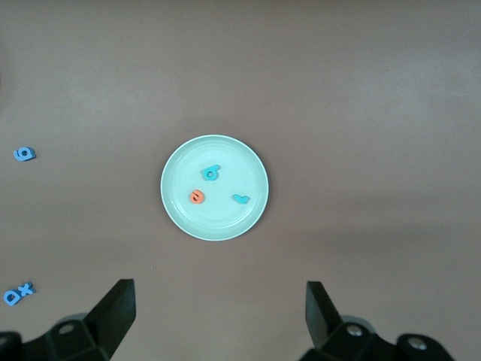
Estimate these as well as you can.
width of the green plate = 0.199 metres
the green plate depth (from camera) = 0.564 metres
